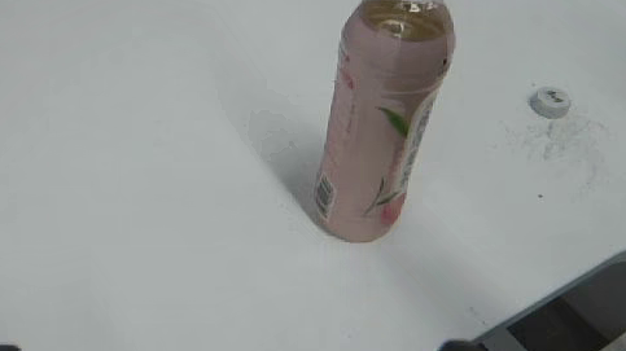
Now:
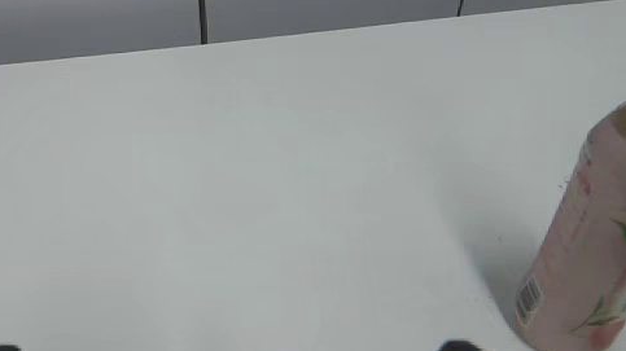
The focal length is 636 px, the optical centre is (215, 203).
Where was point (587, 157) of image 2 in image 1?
[345, 53]
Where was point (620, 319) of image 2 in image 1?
[401, 192]
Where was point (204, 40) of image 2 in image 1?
out of view
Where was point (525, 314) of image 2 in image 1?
[324, 208]
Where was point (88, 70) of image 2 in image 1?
out of view
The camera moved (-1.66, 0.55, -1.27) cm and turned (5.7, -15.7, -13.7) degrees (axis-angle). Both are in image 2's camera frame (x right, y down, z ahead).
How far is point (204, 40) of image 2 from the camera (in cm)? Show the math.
In image 1: out of view, so can't triangulate
Depth ≈ 74.3 cm
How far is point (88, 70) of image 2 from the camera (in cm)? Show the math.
In image 1: out of view, so can't triangulate
Depth ≈ 65.0 cm
